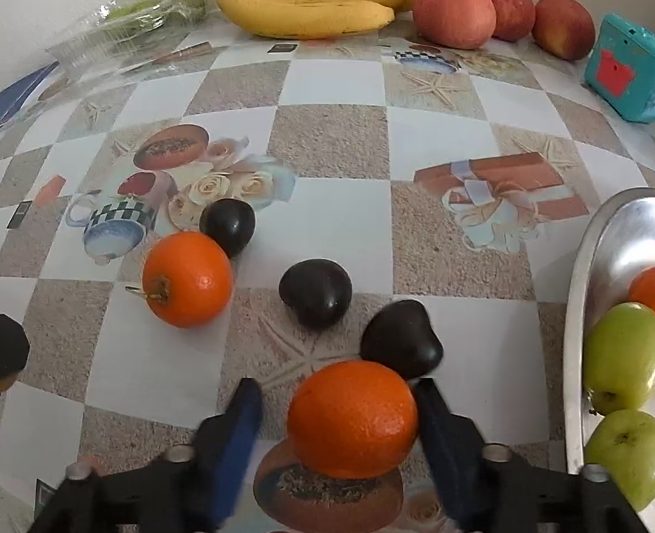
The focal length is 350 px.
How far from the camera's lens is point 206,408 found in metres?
0.121

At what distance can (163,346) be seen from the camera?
134 mm

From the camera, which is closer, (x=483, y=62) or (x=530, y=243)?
(x=530, y=243)

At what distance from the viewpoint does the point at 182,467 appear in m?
0.065

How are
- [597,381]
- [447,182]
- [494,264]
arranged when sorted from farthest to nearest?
1. [447,182]
2. [494,264]
3. [597,381]

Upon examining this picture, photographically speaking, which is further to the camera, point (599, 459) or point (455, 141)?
point (455, 141)

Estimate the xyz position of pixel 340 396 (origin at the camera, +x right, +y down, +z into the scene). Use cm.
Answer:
(0.3, 3.5, 9.0)

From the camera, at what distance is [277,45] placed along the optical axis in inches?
9.92

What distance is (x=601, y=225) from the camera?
117 millimetres

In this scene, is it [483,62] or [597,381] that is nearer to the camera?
[597,381]

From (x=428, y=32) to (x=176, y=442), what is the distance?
331mm

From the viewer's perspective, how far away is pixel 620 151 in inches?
7.45

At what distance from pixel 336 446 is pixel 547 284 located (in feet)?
0.395

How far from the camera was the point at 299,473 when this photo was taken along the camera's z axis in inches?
4.28

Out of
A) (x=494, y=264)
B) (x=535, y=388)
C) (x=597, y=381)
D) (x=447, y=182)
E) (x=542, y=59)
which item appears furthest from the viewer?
(x=542, y=59)

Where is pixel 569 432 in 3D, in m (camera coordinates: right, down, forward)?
(0.075, 0.050, 0.080)

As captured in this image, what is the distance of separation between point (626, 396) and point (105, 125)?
1.139 feet

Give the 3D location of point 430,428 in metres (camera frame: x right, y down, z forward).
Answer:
(0.029, 0.045, 0.087)

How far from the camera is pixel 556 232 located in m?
0.153

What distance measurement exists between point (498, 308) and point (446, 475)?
86 millimetres

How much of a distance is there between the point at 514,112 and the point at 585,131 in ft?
0.209

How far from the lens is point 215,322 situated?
13.9 cm

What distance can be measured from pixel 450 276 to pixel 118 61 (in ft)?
1.317
